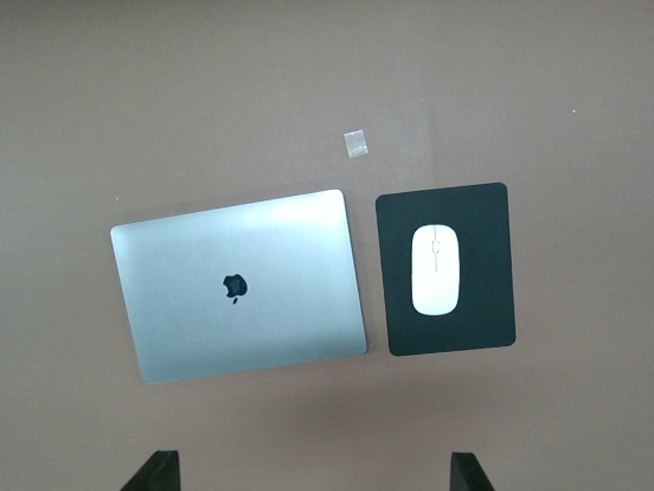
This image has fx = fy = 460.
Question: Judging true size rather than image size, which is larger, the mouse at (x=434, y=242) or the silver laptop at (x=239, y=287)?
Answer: the silver laptop

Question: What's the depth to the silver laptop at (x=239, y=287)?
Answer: 58 centimetres

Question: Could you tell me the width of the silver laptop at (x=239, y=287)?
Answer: 21 centimetres

